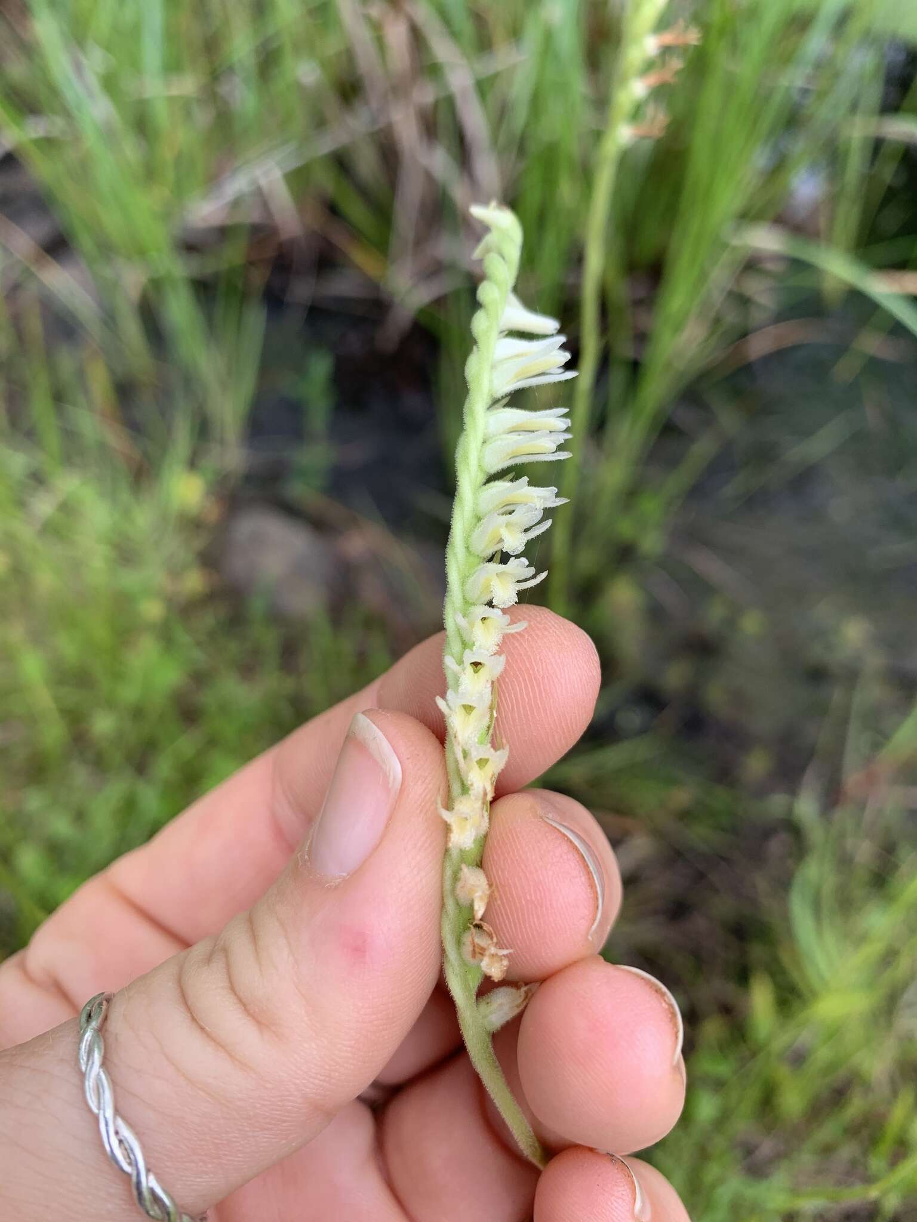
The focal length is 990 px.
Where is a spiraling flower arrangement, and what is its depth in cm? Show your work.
Position in the image: (482, 621)
Edges: (504, 210), (519, 1141)
Size in the image = √((519 − 504)² + (1141 − 210)²) = 931 px
Real size ≈ 9.4 cm
Depth = focal length × real size ÷ size in the image = 990 × 9.4 ÷ 931 = 10.0 cm
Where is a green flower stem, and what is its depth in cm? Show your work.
Position in the image: (456, 608)
Edges: (507, 213), (522, 1151)
Size in the image = √((522 − 507)² + (1151 − 213)²) = 938 px
Real size ≈ 9.5 cm
Depth = focal length × real size ÷ size in the image = 990 × 9.5 ÷ 938 = 10.0 cm
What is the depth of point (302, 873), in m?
0.107
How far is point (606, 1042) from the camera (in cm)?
11.4
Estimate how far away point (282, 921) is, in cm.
10.5
